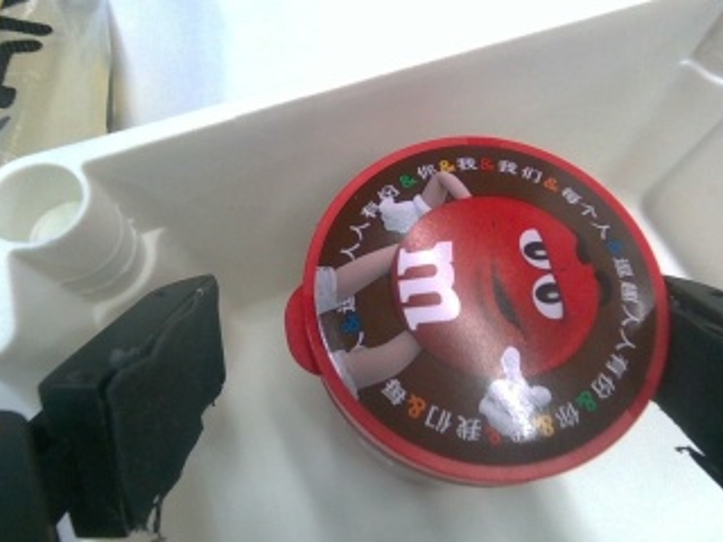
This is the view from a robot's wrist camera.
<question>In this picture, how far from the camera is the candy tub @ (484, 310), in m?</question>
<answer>about 0.081 meters</answer>
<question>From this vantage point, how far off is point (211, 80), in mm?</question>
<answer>about 202 millimeters</answer>
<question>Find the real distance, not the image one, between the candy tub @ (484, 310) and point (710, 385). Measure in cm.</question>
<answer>about 3.4 centimeters</answer>
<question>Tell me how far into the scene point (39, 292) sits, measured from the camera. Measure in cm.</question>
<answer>about 8.5 centimeters</answer>
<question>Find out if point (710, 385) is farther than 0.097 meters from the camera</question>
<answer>no</answer>
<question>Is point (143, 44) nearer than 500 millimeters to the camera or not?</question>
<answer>yes</answer>
